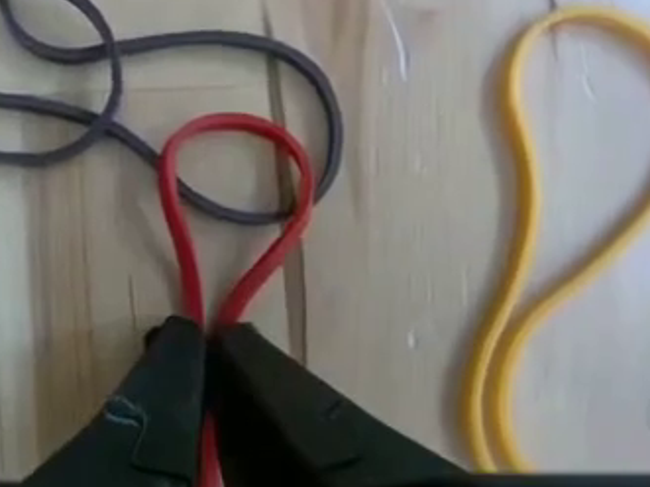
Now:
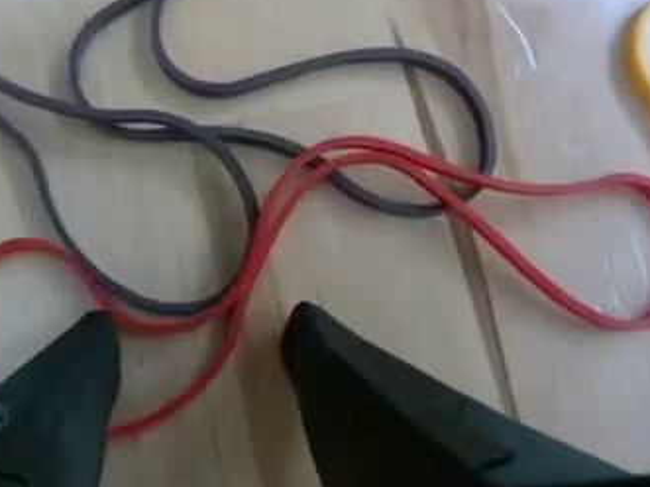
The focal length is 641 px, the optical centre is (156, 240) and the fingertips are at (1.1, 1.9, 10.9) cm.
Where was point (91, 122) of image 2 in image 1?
out of view
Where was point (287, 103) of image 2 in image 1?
[136, 79]
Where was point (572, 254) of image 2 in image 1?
[397, 281]
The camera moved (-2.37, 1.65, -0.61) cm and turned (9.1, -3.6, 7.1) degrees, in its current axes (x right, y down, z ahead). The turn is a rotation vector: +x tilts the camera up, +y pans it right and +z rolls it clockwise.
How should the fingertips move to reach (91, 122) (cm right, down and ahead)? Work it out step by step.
Same point in image 1: out of view, so can't triangulate
Estimated depth ≈ 11.9 cm
Right of the camera = (x - centre x) × depth / focal length = (91 - 156) × 11.9 / 641 = -1.2 cm
Down from the camera = (y - centre y) × depth / focal length = (122 - 240) × 11.9 / 641 = -2.2 cm
From the fingertips = (right, down, depth) - fingertips = (-1.2, -2.2, 11.9) - (1.1, 1.9, 10.9) = (-2.3, -4.1, 1.0) cm
Would the fingertips close on that exact spot? no
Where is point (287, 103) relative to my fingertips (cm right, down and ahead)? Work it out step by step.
Same point in image 1: (136, 79)
Lens distortion: small
With the camera's turn undone = (136, 79) rotated by (-9.1, 3.6, -7.1) degrees = (163, 185)
Shift in x = 163 - 287 = -124 px
Pixels from centre = 163 - 156 = 7 px
Depth = (focal length × move right - pixels from centre × move ahead) / shift = (641 × (-2.37) - 7 × (-0.61)) / (-124) = (-1519.17 - (-4.27)) / (-124) = -1514.9 / (-124) = 12.2 cm
Right of the camera = (x - centre x) × depth / focal length = (287 - 156) × 12.2 / 641 = 2.5 cm
Down from the camera = (y - centre y) × depth / focal length = (103 - 240) × 12.2 / 641 = -2.6 cm
From the fingertips = (right, down, depth) - fingertips = (2.5, -2.6, 12.2) - (1.1, 1.9, 10.9) = (1.4, -4.5, 1.3) cm
Would the fingertips close on that exact spot? no
